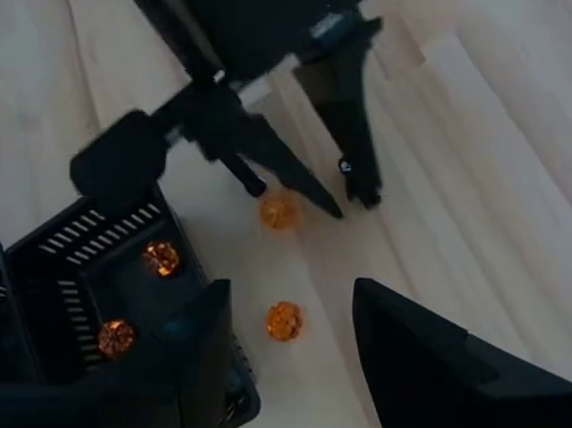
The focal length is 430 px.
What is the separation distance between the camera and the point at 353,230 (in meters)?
0.263

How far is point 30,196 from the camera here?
32.6cm

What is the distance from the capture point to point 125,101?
331 millimetres

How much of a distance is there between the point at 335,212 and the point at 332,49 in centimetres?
9.0

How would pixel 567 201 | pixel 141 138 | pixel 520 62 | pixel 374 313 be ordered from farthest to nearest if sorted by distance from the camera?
pixel 520 62, pixel 567 201, pixel 141 138, pixel 374 313

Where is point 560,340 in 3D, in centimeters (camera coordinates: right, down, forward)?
(13.8, 6.4, 22.4)

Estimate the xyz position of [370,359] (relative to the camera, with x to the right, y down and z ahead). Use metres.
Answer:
(0.018, 0.032, 0.095)

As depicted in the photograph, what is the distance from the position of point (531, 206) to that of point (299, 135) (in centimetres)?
14.2

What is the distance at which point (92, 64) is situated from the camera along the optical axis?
0.351 m

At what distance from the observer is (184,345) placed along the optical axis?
68 millimetres

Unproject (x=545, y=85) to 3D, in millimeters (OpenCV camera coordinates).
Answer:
(151, -75, 263)

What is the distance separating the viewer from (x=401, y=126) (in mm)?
275

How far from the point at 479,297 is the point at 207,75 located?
18.2 centimetres

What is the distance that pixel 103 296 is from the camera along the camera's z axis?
0.937 ft

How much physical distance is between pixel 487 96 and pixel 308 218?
0.130m

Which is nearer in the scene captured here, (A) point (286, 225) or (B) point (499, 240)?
(B) point (499, 240)

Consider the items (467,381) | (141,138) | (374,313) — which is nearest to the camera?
(467,381)

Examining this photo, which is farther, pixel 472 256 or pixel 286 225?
pixel 286 225

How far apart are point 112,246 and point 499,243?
24.1 centimetres

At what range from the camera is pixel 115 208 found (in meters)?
0.168

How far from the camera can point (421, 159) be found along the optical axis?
0.875 ft

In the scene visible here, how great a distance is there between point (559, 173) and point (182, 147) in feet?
0.772

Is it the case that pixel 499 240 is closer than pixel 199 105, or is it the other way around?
pixel 199 105
